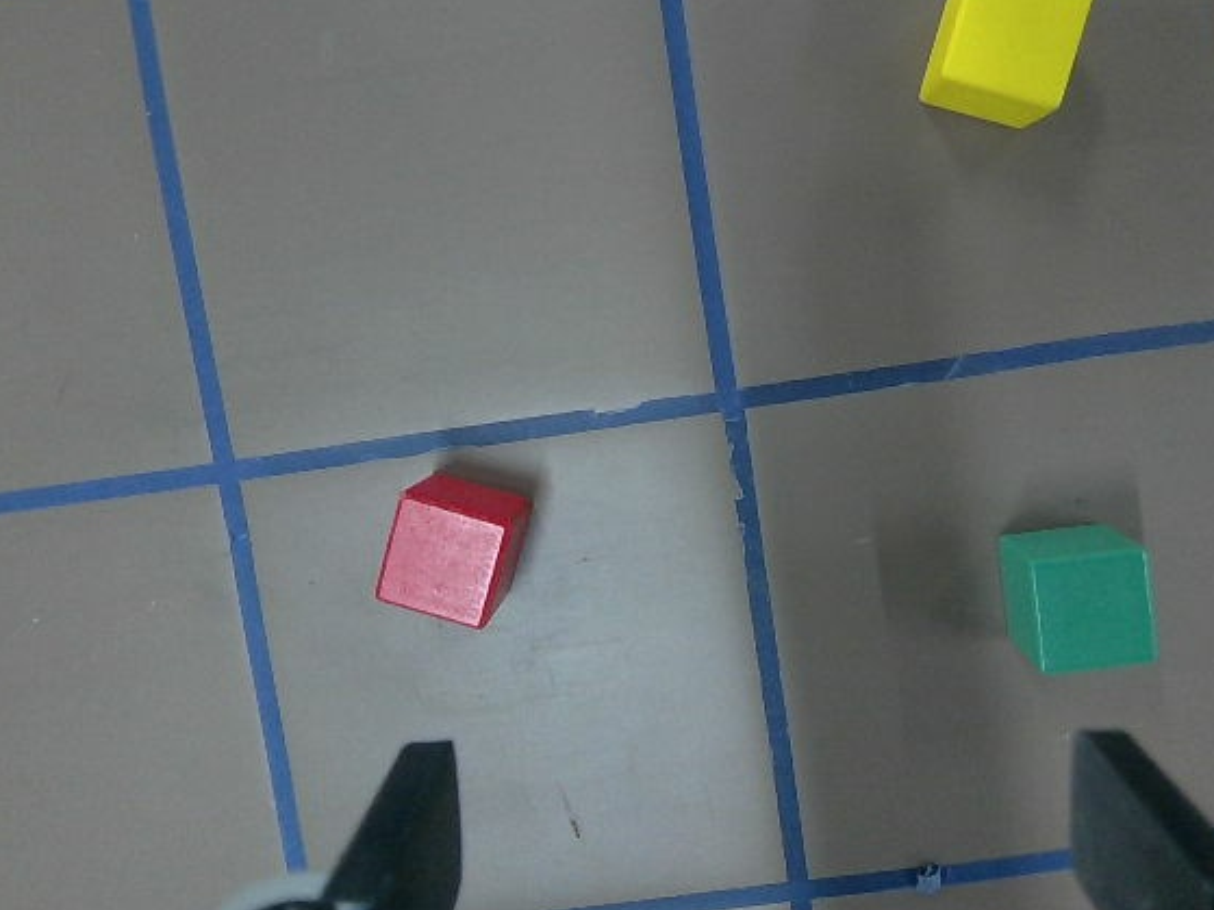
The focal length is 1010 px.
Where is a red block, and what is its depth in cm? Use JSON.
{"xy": [459, 528], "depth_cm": 41.8}
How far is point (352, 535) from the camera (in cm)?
47.0
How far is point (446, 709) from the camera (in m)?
0.476
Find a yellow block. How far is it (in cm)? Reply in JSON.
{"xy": [1004, 55], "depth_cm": 39.5}
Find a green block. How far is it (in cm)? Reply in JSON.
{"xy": [1076, 583], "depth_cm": 41.0}
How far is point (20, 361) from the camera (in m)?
0.466
